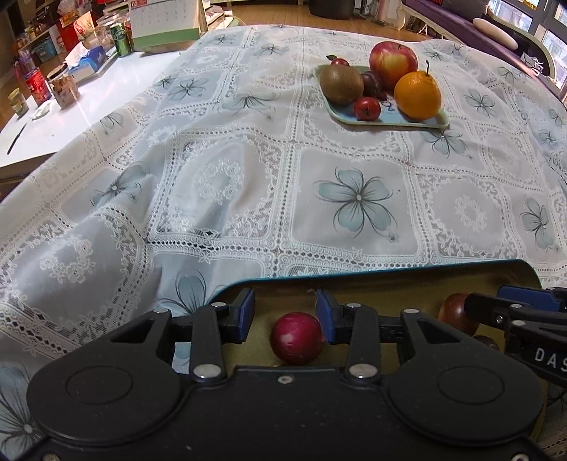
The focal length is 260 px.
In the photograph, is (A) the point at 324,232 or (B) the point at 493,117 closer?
(A) the point at 324,232

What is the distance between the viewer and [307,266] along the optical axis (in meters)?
0.201

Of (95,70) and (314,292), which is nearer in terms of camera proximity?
(314,292)

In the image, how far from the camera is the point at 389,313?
19.1 centimetres

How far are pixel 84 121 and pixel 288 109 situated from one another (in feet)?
1.924

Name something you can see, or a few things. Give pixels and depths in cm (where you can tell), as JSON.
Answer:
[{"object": "pale rectangular tray", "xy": [390, 121], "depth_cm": 31.0}, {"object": "lace-patterned cloth", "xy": [248, 177]}, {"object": "glossy round red fruit", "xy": [297, 338], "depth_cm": 16.2}]

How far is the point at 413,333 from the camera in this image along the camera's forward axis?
0.248 ft

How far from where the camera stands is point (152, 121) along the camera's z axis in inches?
13.62

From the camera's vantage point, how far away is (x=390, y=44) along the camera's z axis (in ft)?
0.981

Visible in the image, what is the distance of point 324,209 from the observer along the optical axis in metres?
0.225

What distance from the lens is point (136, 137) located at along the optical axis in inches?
13.40

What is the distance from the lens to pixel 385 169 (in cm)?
26.2

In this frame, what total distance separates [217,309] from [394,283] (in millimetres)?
152

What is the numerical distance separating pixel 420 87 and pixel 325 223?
0.232 metres

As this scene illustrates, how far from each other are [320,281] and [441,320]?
10.7cm

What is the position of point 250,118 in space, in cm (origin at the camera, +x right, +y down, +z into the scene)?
(-3.9, -12.1, 26.5)

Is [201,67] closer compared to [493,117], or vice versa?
[493,117]

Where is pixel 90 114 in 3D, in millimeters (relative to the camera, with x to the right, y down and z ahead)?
(-524, -315, 511)
